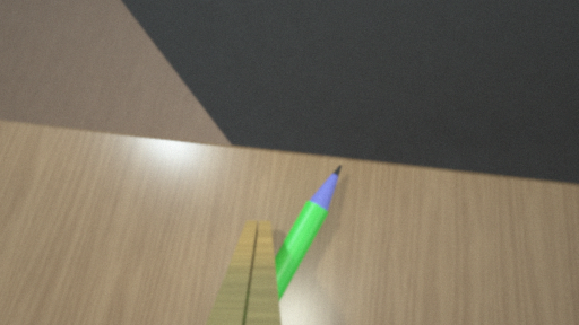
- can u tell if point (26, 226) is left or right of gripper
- Left for point (26, 226).
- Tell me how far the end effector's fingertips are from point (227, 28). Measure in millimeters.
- My estimate: 303 mm.
